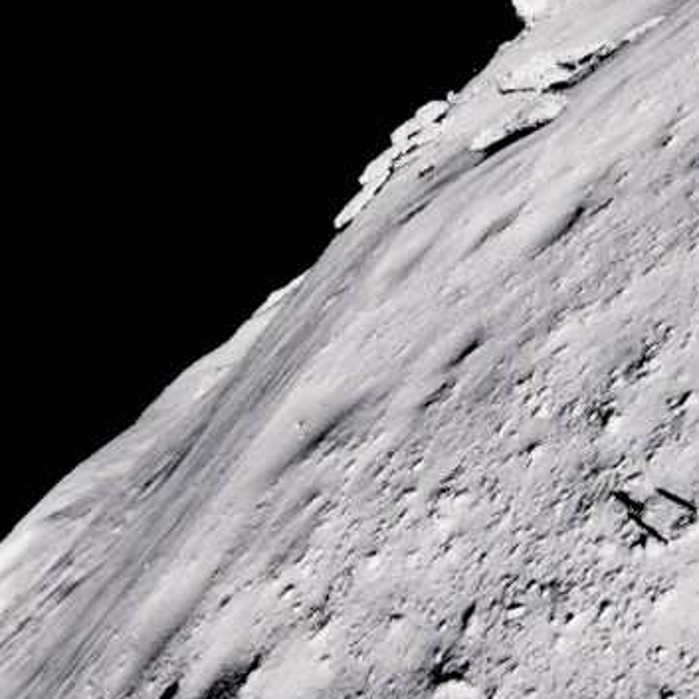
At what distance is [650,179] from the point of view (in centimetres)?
396

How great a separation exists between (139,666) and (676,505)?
3.58 metres

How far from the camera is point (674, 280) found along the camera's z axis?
264 cm

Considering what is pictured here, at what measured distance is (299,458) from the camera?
180 inches

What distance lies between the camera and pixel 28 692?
8.84 meters

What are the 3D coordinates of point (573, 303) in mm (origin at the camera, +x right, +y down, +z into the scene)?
(1156, -230, 3214)

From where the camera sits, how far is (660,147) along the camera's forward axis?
14.2 ft

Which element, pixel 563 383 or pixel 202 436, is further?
pixel 202 436

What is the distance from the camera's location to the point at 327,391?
546cm

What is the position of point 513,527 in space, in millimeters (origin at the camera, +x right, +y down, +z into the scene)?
(605, 653, 2265)

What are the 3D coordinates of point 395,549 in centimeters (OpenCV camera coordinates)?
(21, 89, 276)

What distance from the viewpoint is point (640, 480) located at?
1967mm

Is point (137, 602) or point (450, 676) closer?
point (450, 676)

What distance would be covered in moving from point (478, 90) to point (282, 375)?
23795mm

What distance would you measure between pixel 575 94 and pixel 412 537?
737cm

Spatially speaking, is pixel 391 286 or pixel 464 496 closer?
pixel 464 496

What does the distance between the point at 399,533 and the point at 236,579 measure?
150 cm

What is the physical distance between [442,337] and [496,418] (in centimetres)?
152

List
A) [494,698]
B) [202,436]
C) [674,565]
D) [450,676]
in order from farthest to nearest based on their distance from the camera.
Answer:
[202,436] > [450,676] > [494,698] > [674,565]

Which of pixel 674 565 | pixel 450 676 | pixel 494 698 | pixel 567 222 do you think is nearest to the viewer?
pixel 674 565

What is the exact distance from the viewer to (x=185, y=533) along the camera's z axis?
578 centimetres

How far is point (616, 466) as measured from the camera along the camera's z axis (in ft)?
6.86

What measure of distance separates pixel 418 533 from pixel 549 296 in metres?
1.62
